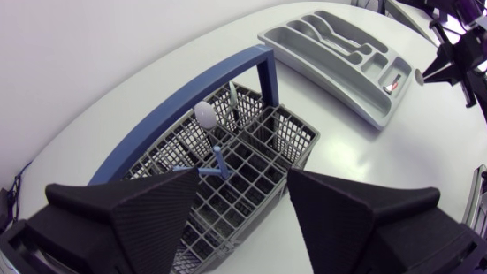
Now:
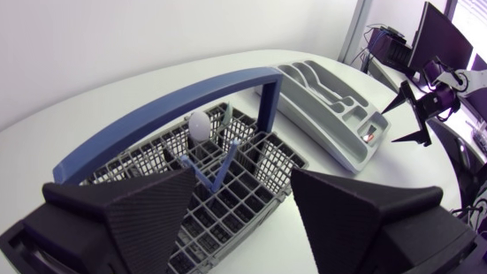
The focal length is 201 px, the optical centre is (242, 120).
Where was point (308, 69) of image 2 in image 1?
[320, 20]
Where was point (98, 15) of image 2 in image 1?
[93, 24]
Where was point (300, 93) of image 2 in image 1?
[313, 48]
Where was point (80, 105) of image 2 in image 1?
[102, 110]
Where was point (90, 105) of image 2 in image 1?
[111, 107]
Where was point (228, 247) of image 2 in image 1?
[242, 230]
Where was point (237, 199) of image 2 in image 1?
[247, 182]
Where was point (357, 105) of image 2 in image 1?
[376, 52]
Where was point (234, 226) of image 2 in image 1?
[246, 210]
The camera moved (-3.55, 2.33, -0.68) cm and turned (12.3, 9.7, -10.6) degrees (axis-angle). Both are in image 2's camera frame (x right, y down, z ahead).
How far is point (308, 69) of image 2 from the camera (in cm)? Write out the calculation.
Match in image 1: (320, 20)
Lens distortion: too large to triangulate
Depth ≈ 59.7 cm
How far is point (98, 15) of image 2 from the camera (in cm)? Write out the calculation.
Match in image 1: (93, 24)
Lens distortion: too large to triangulate
Depth ≈ 35.9 cm
